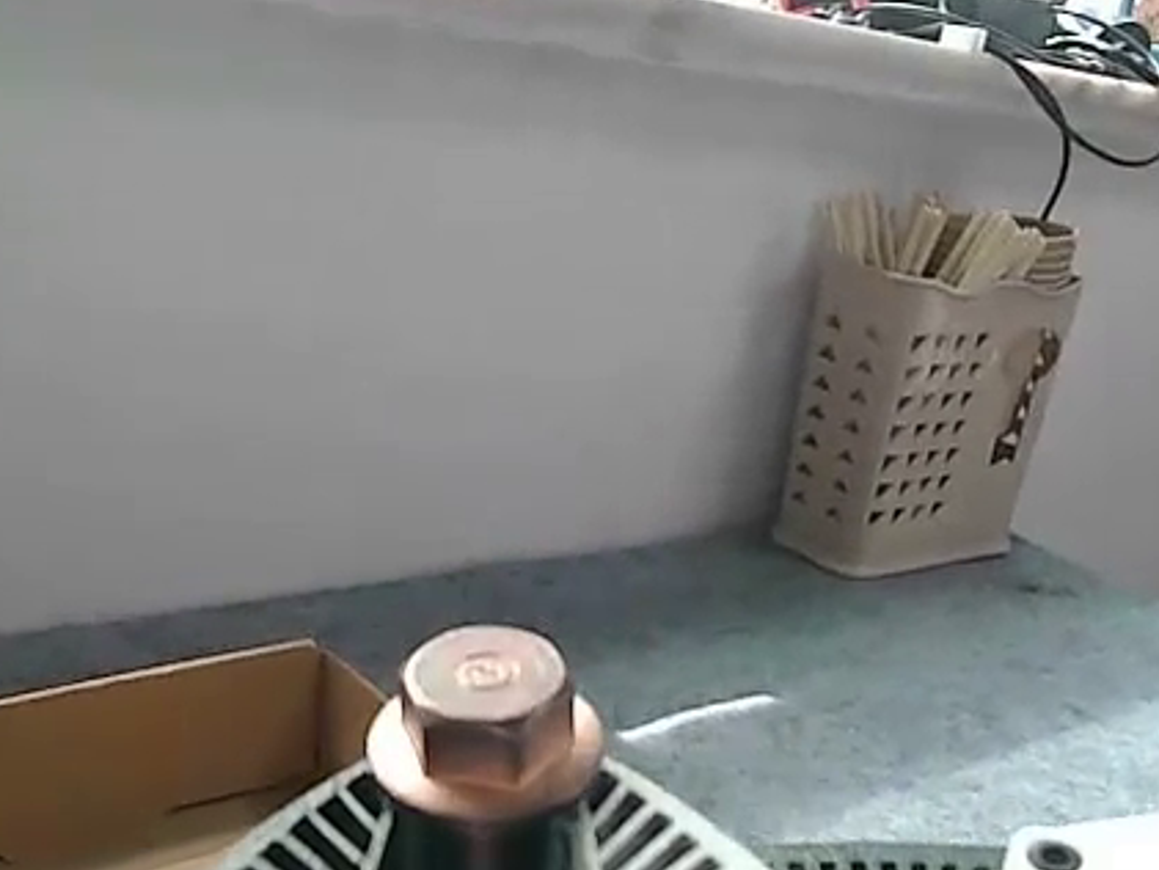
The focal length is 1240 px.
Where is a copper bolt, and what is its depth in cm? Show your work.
Pixel: (485, 739)
Endpoints: (375, 722), (598, 722)
Size in the image = 598 - 375 = 223 px
Real size: about 2.3 cm
Distance = focal length * real size / size in the image = 1240 * 2.3 / 223 = 12.8 cm
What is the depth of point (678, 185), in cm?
57.4
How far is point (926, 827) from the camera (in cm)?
44.4
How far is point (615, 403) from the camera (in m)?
0.610
